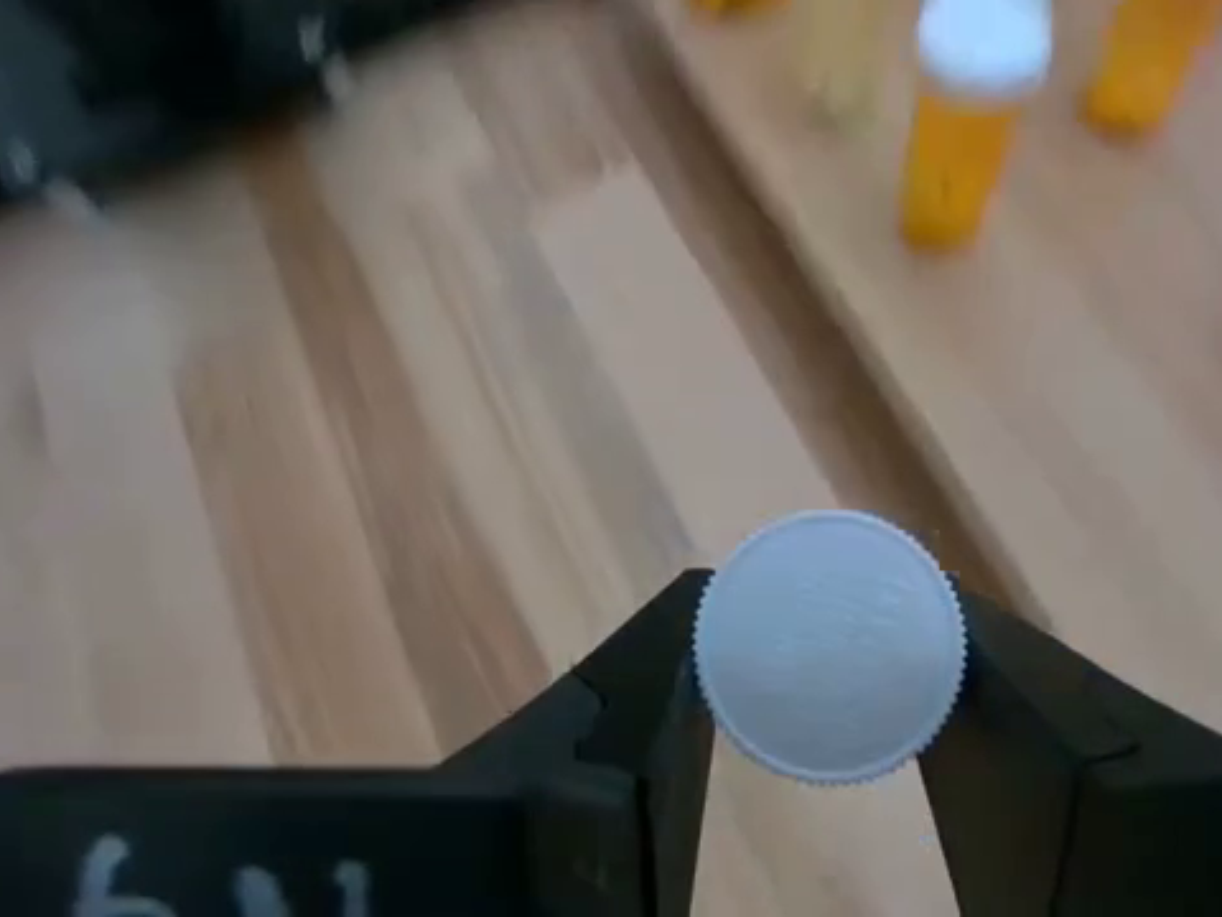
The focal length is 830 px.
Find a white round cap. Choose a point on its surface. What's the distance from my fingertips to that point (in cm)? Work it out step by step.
Where the fingertips would meet: at (800, 602), depth ≈ 10.9 cm
White round cap: at (831, 620), depth ≈ 7.9 cm
Ahead = object depth - fingertip depth = 7.9 - 10.9 = -3.0 cm
Right of the fingertips ≈ 0.0 cm
Down from the fingertips ≈ -0.3 cm
Distance = sqrt(ahead^2 + right^2 + down^2) = sqrt((-3.0)^2 + 0.0^2 + (-0.3)^2) = 3.0 cm
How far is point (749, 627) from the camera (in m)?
0.079
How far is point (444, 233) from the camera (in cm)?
29.1
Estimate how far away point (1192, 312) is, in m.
0.204
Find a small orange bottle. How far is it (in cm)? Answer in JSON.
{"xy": [983, 36], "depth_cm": 16.1}
